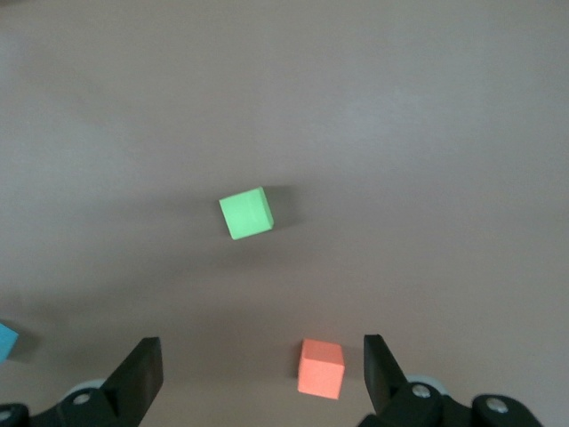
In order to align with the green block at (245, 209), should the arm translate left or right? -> Left
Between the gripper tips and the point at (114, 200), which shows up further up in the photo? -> The point at (114, 200)
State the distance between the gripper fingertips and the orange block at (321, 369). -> 41.8 centimeters
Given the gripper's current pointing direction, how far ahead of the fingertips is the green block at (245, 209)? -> 32.9 centimeters
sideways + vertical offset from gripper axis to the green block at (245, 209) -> Left by 4.4 centimeters / up by 3.0 centimeters
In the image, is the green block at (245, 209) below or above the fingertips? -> Above
